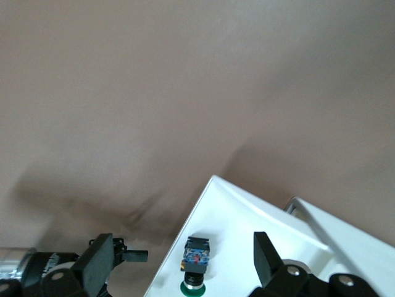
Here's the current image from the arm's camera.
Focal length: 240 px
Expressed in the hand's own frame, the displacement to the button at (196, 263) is 0.9 centimetres to the right, 11.8 centimetres down and 15.7 centimetres forward.
